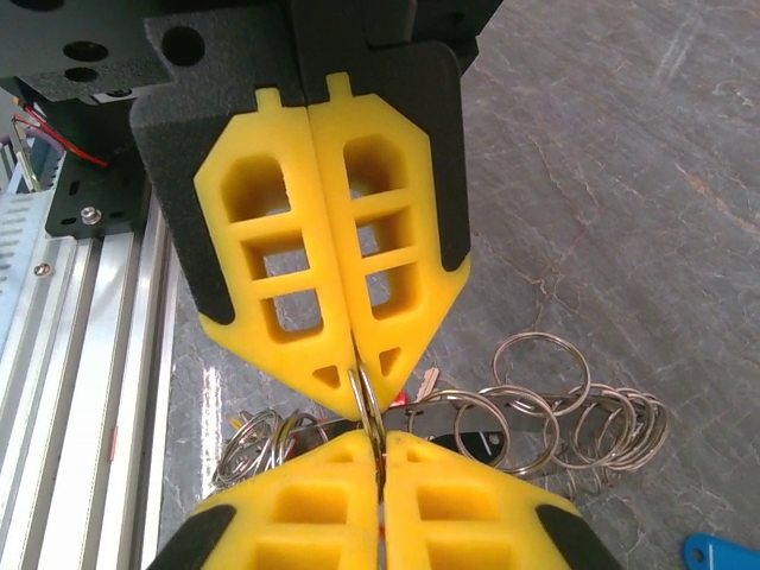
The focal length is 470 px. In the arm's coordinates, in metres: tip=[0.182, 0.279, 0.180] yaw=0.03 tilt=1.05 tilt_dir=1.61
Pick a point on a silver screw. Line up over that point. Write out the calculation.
Silver screw: at (90, 215)
Spot straight below the gripper: (392, 538)
Offset right in the picture ≈ -0.217 m
Offset up in the picture ≈ 0.206 m
Picture right, in the arm's axes = (cos(yaw), sin(yaw)) = (cos(0.03), sin(0.03)) = (1.000, 0.030)
Picture up, in the arm's axes = (-sin(yaw), cos(yaw)) = (-0.030, 1.000)
Move = offset right × picture right + offset up × picture up = -0.217 × (1.000, 0.030) + 0.206 × (-0.030, 1.000) = (-0.223, 0.199) m
Goal = tip + move = (0.182, 0.279) + (-0.223, 0.199) = (-0.041, 0.478) m
Length of the move = √((-0.223)² + 0.199²) = 0.299 m
Lined up already (within 0.02 m)? 0.299 ≥ 0.02, so no
